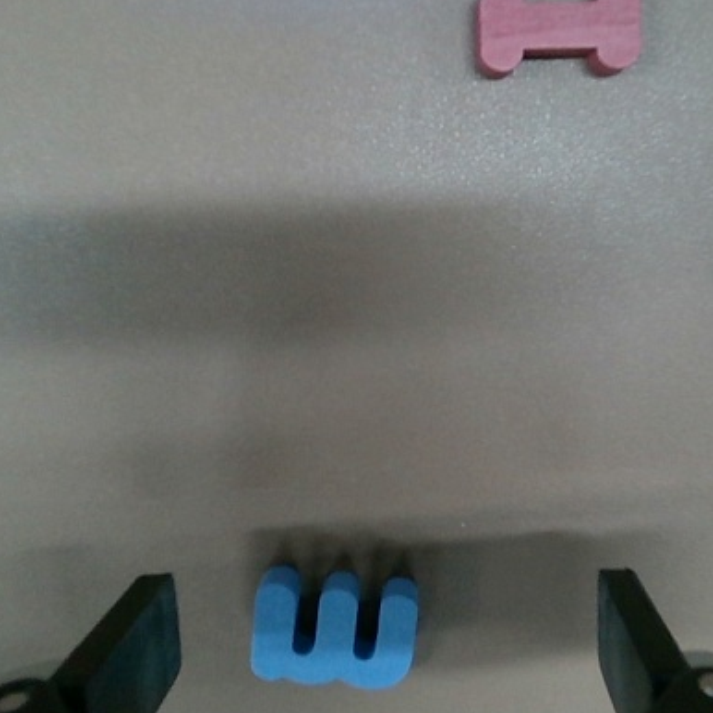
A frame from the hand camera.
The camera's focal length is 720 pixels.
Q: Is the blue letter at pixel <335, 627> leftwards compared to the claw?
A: yes
